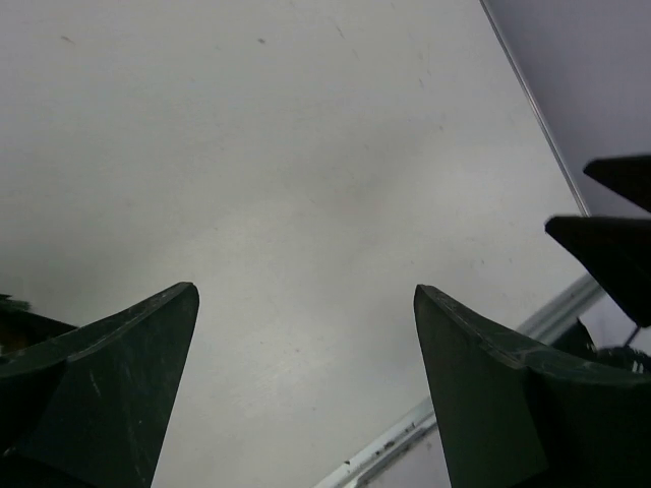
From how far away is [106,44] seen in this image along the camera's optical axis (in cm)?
41.4

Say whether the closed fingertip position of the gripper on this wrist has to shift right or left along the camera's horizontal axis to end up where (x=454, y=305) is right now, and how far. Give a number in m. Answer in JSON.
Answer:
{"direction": "right", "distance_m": 0.046}

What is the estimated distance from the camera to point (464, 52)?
0.60 m

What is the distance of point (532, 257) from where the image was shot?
1.917 ft

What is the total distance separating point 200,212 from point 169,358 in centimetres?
31.6

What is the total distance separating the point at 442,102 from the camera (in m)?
0.57

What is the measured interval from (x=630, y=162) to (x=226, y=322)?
37.1 cm

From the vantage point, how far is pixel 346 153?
0.50 metres

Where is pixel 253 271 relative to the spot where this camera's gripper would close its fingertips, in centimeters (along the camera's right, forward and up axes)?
(-6.4, 28.4, -0.9)

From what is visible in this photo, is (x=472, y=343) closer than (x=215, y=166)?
Yes

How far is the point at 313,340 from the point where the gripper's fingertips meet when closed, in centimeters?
30.9

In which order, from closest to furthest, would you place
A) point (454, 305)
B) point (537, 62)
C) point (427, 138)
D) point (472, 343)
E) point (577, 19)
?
1. point (472, 343)
2. point (454, 305)
3. point (427, 138)
4. point (577, 19)
5. point (537, 62)

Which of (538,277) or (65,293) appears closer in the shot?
(65,293)

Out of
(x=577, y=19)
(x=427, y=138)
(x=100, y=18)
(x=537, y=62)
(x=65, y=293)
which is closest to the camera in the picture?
(x=65, y=293)

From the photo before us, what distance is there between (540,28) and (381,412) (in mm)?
632

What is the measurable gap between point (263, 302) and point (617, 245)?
315 mm

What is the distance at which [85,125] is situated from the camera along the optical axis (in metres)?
0.40

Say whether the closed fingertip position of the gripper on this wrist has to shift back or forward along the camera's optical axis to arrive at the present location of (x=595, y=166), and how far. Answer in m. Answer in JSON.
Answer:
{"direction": "forward", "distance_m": 0.150}

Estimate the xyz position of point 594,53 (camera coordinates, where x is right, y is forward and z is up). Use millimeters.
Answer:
(413, 589, 290)

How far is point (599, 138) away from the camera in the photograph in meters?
0.63

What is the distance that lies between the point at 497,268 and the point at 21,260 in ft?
1.83

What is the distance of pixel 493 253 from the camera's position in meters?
0.56

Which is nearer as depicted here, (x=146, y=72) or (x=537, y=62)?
(x=146, y=72)

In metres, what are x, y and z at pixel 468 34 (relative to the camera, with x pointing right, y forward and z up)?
(0.232, 0.611, 0.330)

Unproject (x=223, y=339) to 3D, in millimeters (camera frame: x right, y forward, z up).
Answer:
(-98, 411, -94)

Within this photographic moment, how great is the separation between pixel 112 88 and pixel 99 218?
0.14 m

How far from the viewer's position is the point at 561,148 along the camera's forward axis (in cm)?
68.2
